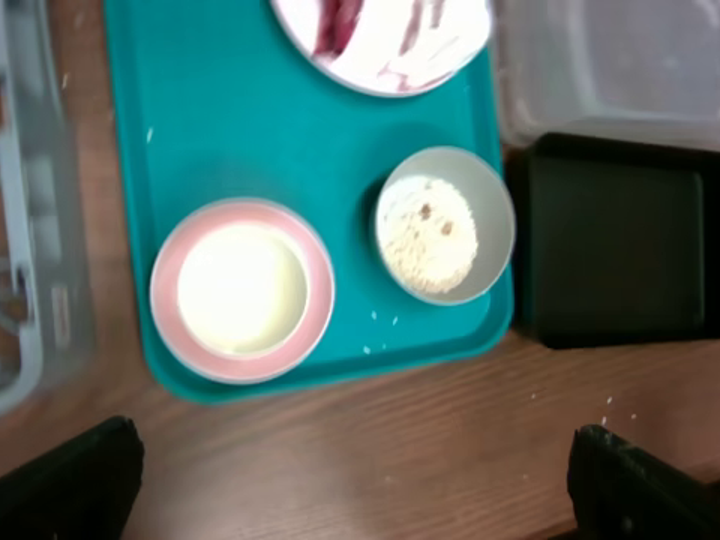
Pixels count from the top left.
what is distance of the point at (581, 129) to the camera
Give it in millimeters. Leave out the unit. 424
am i right that the point at (60, 330) is further from camera than the point at (77, 228) nope
what's the real distance the point at (431, 395) to the point at (470, 173)
Give it in millimeters. Leave out the unit. 190
